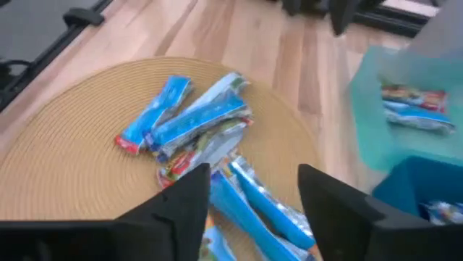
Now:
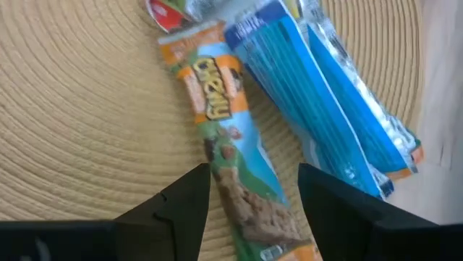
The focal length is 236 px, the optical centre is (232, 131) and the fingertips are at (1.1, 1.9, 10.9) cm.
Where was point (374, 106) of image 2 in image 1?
[281, 208]
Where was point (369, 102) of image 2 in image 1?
[277, 206]
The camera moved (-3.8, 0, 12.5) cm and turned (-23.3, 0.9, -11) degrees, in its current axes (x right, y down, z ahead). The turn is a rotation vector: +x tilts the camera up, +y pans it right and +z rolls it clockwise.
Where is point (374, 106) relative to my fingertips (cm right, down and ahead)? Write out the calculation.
In image 1: (281, 208)
Lens distortion: small
With the camera's turn undone = (281, 208) rotated by (23.3, -0.9, 11) degrees = (269, 117)
Disparity in x = 269 − 374 = -105 px
Pixels from centre = 269 − 232 = 37 px
Depth = (focal length × move right − pixels from centre × move ahead) / disparity = (236 × (-3.8) − 37 × 12.5) / (-105) = (-896.8 − 462.5) / (-105) = -1359.3 / (-105) = 12.9 cm
Right of the camera = (x − centre x) × depth / focal length = (374 − 232) × 12.9 / 236 = 7.8 cm
Down from the camera = (y − centre y) × depth / focal length = (106 − 131) × 12.9 / 236 = -1.4 cm
From the fingertips = (right, down, depth) − fingertips = (7.8, -1.4, 12.9) − (1.1, 1.9, 10.9) = (6.7, -3.3, 2.0) cm
If I closed now, would that point be between the fingertips? no
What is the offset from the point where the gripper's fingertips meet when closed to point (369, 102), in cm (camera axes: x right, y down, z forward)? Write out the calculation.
In image 1: (277, 206)
Lens distortion: small
With the camera's turn undone = (277, 206) rotated by (23.3, -0.9, 11) degrees = (266, 115)
Disparity in x = 266 − 369 = -103 px
Pixels from centre = 266 − 232 = 34 px
Depth = (focal length × move right − pixels from centre × move ahead) / disparity = (236 × (-3.8) − 34 × 12.5) / (-103) = (-896.8 − 425) / (-103) = -1321.8 / (-103) = 12.8 cm
Right of the camera = (x − centre x) × depth / focal length = (369 − 232) × 12.8 / 236 = 7.4 cm
Down from the camera = (y − centre y) × depth / focal length = (102 − 131) × 12.8 / 236 = -1.6 cm
From the fingertips = (right, down, depth) − fingertips = (7.4, -1.6, 12.8) − (1.1, 1.9, 10.9) = (6.3, -3.5, 1.9) cm
If I closed now, would that point be between the fingertips? no
